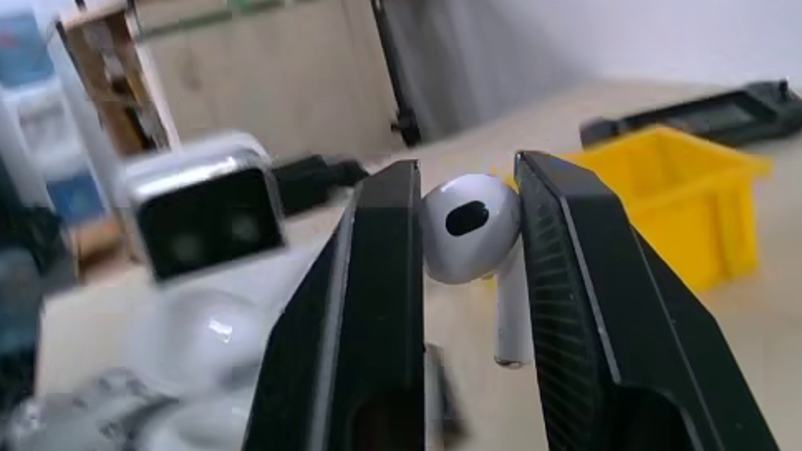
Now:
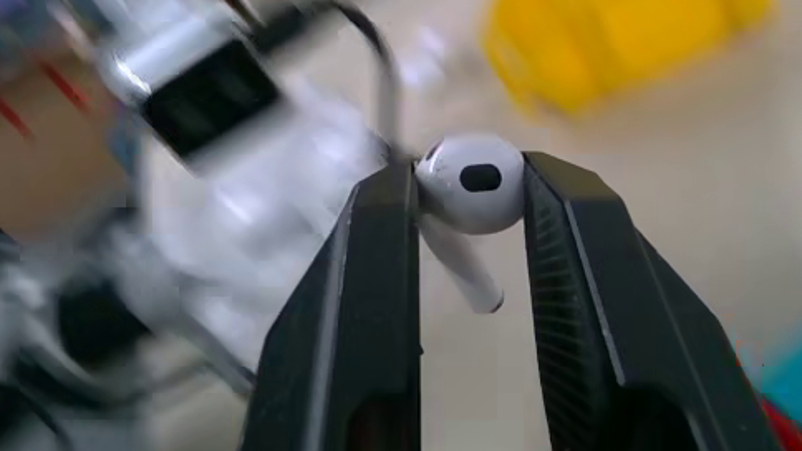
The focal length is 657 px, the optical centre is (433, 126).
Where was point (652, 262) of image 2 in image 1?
on the gripper
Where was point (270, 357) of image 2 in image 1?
on the gripper
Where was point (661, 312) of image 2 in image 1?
on the gripper
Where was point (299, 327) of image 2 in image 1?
on the gripper
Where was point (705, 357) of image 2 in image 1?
on the gripper
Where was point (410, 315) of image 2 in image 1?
on the gripper
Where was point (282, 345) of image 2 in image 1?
on the gripper
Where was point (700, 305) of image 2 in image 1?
on the gripper
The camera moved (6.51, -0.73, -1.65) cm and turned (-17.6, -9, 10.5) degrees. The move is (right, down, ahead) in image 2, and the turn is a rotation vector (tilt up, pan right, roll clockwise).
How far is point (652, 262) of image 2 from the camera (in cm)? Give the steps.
Same point in image 1: it moves with the camera, so can't triangulate
Depth by eye ≈ 6.9 cm
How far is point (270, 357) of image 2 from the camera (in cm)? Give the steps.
Same point in image 1: it moves with the camera, so can't triangulate
Depth by eye ≈ 6.2 cm
